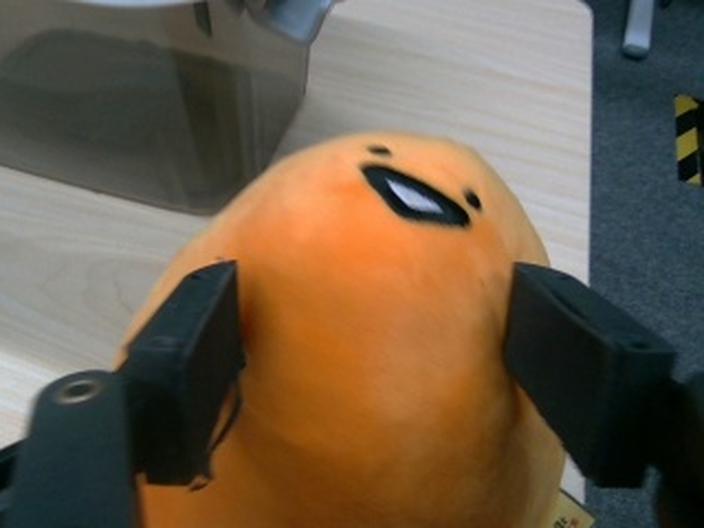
Q1. Estimate the distance from the camera to the plush located at column 383, row 364. Measure in centimeters.
A1. 8.6

Q2. camera distance: the spot at column 111, row 172 less than the spot at column 430, row 238? Return a boolean.
A2. False

Q3. For this image, determine the depth of the spot at column 478, row 119. Measure in centimeters.
A3. 29.8

Q4. distance from camera to the spot at column 291, row 423? Measure in centimeters.
A4. 8.9

Q5. From the spot at column 478, row 119, how far is the spot at column 397, row 115? Measure in centimeters.
A5. 5.1

Q6. At what distance from the camera does the spot at column 397, row 115 appear? Measure in centimeters.
A6. 29.4

Q7. What's the camera's distance to the spot at column 251, row 405? Measure in centimeters.
A7. 9.3

